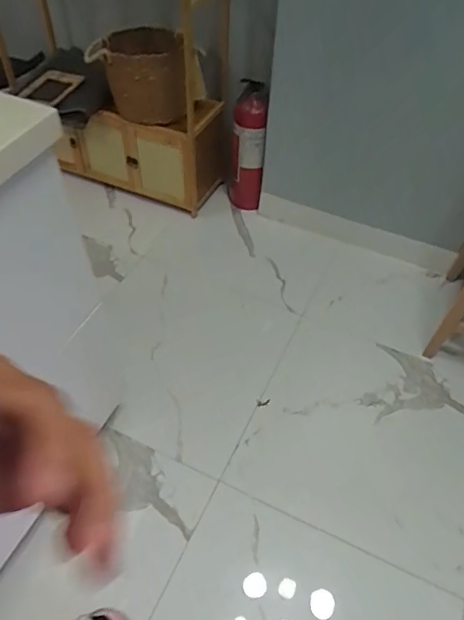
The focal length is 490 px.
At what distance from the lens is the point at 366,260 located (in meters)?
1.678

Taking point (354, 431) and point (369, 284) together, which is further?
point (369, 284)

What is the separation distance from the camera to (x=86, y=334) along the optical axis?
1.464 meters

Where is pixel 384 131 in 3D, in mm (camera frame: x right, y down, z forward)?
(515, -601, 1658)

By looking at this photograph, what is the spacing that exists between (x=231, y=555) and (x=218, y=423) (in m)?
0.325

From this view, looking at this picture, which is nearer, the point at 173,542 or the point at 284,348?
the point at 173,542

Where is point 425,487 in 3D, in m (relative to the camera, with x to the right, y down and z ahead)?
(0.477, 0.437, 1.211)

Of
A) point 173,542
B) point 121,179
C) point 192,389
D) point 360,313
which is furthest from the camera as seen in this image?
point 121,179

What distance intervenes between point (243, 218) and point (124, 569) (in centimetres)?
114.6

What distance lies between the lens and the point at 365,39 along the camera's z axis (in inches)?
55.97

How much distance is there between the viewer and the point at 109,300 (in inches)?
60.18

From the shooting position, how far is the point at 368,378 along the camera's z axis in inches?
55.21

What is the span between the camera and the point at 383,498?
3.920 ft

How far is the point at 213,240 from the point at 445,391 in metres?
0.864

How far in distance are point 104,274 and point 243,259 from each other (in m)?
0.465

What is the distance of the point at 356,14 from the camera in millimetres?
1345

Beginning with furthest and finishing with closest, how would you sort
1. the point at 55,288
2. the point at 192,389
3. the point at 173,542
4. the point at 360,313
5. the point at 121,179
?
the point at 121,179, the point at 360,313, the point at 192,389, the point at 55,288, the point at 173,542

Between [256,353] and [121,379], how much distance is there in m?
0.404

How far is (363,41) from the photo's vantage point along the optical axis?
1.422 m

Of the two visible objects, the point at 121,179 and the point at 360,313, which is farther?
the point at 121,179

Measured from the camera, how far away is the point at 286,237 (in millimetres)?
1708

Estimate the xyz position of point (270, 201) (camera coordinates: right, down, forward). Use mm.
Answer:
(137, -381, 1734)

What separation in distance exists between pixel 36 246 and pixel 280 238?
34.68 inches
